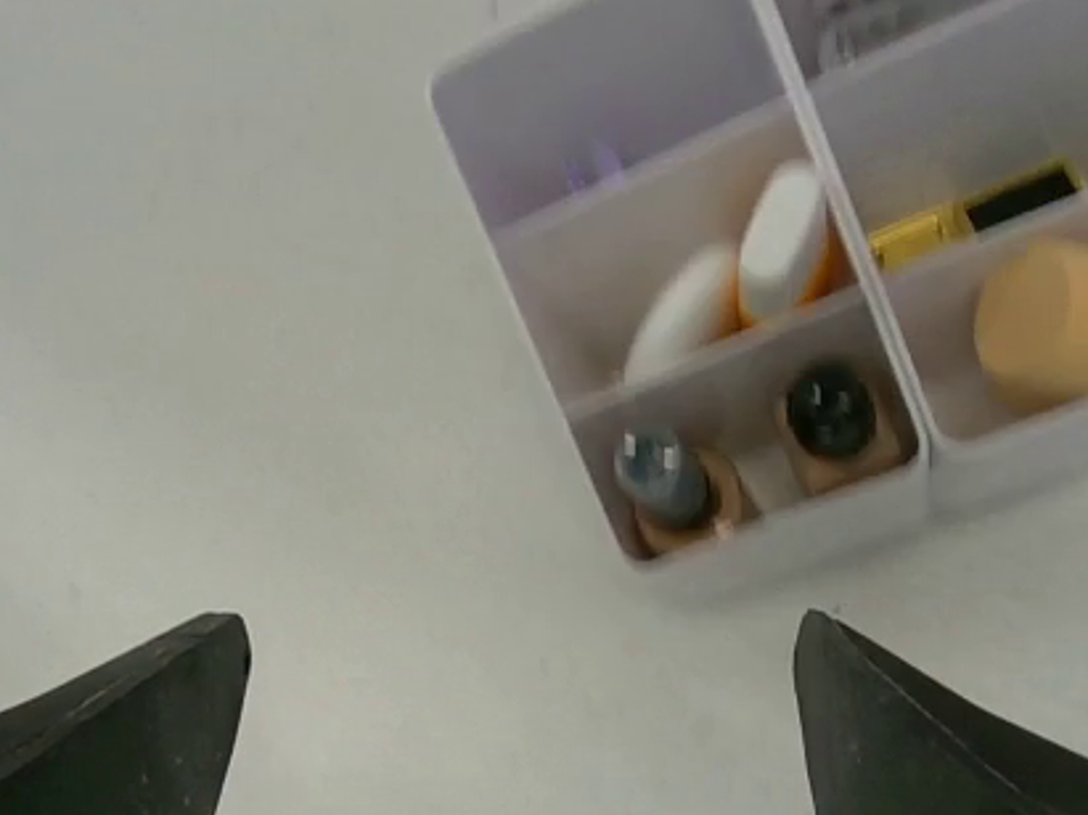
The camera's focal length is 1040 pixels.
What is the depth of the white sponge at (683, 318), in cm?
30.1
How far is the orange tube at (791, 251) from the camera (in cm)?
27.4
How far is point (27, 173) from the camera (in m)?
0.544
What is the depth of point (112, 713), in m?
0.106
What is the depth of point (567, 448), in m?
0.402
